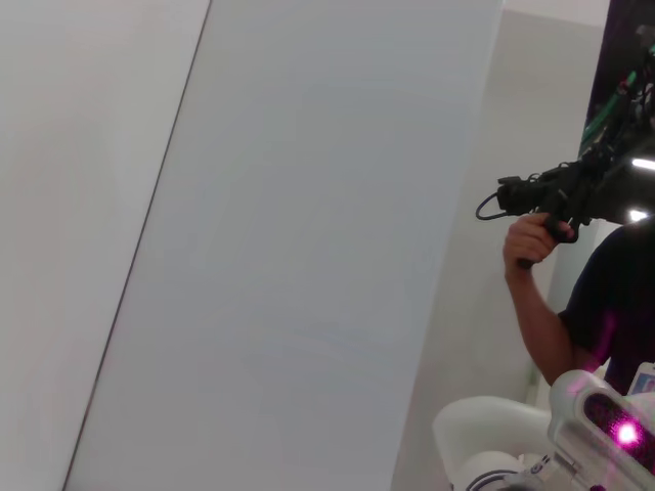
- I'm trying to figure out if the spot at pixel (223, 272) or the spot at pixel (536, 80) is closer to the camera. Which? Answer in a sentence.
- The spot at pixel (223, 272) is closest.
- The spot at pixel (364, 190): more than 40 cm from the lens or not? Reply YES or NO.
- YES
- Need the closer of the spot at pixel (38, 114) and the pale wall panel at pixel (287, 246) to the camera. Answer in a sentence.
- It looks like the spot at pixel (38, 114) is nearer.
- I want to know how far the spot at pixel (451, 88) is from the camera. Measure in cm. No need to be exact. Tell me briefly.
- 79 cm.
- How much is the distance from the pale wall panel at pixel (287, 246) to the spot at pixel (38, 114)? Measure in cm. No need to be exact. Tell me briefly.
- Looks like 32 cm.
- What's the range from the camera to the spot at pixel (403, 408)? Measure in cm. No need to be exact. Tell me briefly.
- Looks like 73 cm.
